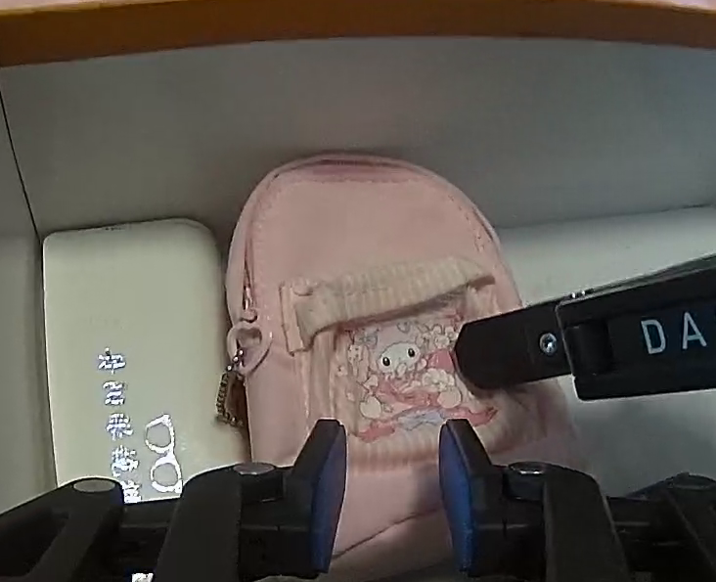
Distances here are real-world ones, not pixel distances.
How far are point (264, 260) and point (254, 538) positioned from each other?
0.346ft

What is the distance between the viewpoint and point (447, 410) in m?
0.181

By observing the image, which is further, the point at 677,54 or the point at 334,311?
the point at 677,54

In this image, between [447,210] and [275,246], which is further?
[447,210]

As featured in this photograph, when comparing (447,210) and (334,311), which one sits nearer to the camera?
(334,311)

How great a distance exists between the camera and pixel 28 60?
0.518 feet

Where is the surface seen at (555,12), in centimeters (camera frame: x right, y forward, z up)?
(5.5, 19.0, 7.8)

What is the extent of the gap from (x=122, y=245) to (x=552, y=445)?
0.138 meters

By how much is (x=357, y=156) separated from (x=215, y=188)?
1.75 inches

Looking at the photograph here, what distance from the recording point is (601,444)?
0.242m

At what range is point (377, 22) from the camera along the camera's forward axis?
17.9 cm

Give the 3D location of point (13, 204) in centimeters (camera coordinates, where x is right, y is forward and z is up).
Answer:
(-9.0, 17.6, 2.2)

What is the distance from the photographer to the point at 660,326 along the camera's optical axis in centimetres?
12.4

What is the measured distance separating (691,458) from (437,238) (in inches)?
5.20

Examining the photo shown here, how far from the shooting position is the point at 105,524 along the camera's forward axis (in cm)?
8.8

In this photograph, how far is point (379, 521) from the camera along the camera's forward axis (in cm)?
15.7

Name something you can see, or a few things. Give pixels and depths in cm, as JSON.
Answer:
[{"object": "white case", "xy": [118, 317], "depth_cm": 20.4}, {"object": "orange-rimmed cardboard box", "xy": [412, 18], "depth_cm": 18.1}, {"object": "small pink backpack-shaped pouch", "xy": [362, 296], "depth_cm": 18.8}]

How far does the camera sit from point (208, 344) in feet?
0.681
